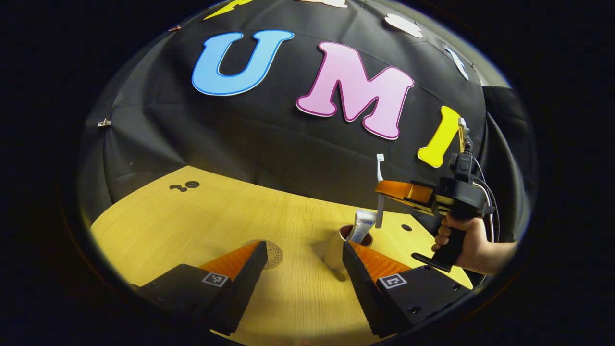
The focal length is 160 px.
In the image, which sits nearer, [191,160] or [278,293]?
[278,293]

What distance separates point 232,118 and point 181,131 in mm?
246

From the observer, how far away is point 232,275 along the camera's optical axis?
0.077m

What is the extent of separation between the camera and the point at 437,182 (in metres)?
0.545

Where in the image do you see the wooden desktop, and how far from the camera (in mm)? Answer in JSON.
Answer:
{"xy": [192, 216], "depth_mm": 296}

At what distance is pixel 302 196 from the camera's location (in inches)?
23.85

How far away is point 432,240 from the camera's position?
0.432m

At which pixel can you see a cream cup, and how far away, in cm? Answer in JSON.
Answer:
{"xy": [336, 250], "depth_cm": 26.9}

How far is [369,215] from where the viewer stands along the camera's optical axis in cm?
25.6

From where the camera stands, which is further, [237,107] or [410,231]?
[410,231]

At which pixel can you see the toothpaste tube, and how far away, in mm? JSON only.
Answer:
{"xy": [361, 225], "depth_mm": 255}

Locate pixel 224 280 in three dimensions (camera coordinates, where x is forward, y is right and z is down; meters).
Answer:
(0.063, -0.051, 0.071)

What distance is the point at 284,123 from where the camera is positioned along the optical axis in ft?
1.485

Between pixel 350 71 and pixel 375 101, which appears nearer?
pixel 350 71

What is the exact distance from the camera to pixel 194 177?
0.467 meters

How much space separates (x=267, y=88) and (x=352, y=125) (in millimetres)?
302

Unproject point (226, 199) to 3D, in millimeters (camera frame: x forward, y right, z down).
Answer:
(425, -257, 74)

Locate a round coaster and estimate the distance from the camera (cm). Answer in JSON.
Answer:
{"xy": [271, 251], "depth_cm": 29.6}

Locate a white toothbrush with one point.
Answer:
[380, 213]

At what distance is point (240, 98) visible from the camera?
0.395 m

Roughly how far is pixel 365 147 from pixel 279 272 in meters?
0.479

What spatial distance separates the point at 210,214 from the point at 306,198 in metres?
0.362
